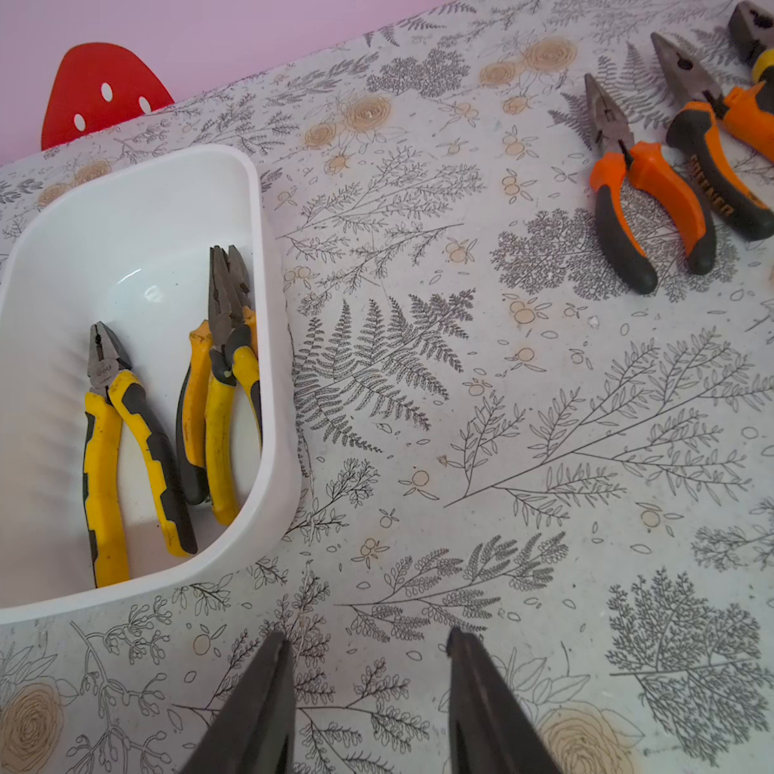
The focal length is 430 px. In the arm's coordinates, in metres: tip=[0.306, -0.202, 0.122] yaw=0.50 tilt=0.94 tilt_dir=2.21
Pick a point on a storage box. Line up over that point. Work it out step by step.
Storage box: pixel (0, 403)
Going straight down, the gripper lands at: (430, 637)
Error right in the image ≈ -0.218 m
Error up in the image ≈ 0.106 m
Image right, in the arm's axes = (cos(yaw), sin(yaw)) = (cos(0.50), sin(0.50)) = (0.878, 0.479)
Image up, in the arm's axes = (-sin(yaw), cos(yaw)) = (-0.479, 0.878)
Move = error right × image right + error up × image up = -0.218 × (0.878, 0.479) + 0.106 × (-0.479, 0.878) = (-0.242, -0.011) m
Target = tip + move = (0.306, -0.202) + (-0.242, -0.011) = (0.064, -0.213) m
Length of the move = √((-0.242)² + (-0.011)²) = 0.242 m
Lined up before the move (within 0.02 m)? 0.242 ≥ 0.02, so no
